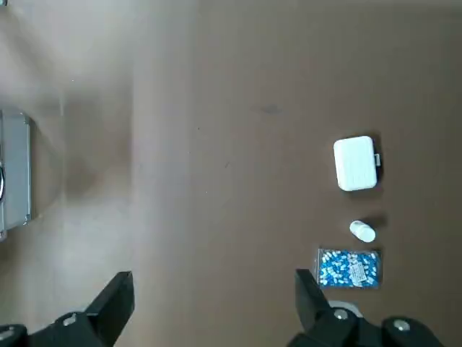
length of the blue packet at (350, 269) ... 139 mm
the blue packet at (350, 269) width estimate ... 81 mm
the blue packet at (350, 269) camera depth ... 617 mm
